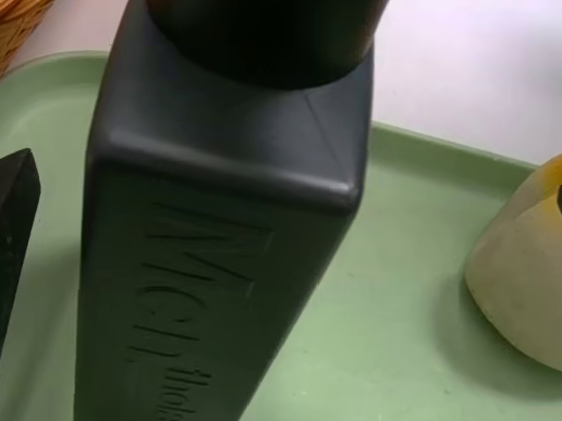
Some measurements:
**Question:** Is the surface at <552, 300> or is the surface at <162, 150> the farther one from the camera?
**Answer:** the surface at <552, 300>

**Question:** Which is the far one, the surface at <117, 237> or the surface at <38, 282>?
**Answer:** the surface at <38, 282>

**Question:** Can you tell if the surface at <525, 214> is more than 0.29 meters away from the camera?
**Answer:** no

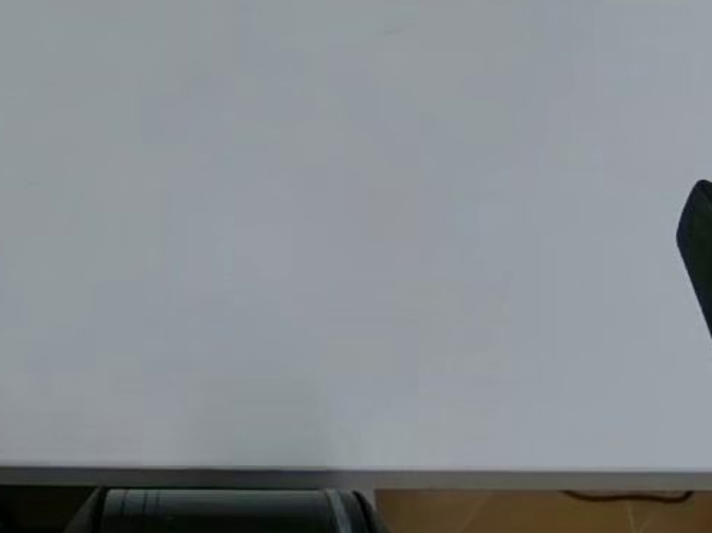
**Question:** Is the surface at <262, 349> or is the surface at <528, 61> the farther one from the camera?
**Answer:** the surface at <528, 61>

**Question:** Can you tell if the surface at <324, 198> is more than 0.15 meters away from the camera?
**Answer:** yes

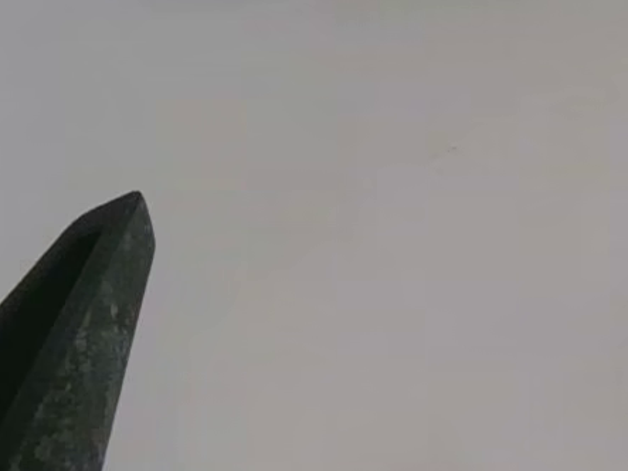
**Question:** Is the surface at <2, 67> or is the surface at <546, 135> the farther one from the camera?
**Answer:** the surface at <2, 67>

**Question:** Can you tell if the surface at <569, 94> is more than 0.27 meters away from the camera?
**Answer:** yes

